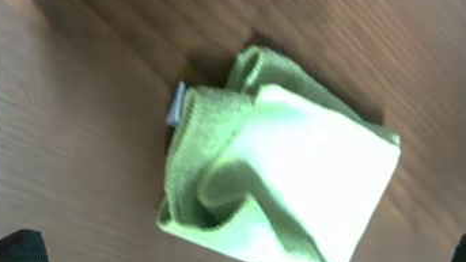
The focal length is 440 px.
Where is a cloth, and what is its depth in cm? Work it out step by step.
Pixel: (281, 166)
Opposite edges: (240, 259), (310, 79)
Apparent size = √((310 - 240)² + (259 - 79)²) = 193 px
Actual size ≈ 11.2 cm
Distance from the camera = focal length · actual size / apparent size = 440 · 11.2 / 193 = 25.5 cm
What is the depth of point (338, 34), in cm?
30.1
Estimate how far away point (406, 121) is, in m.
0.36
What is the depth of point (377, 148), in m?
0.28
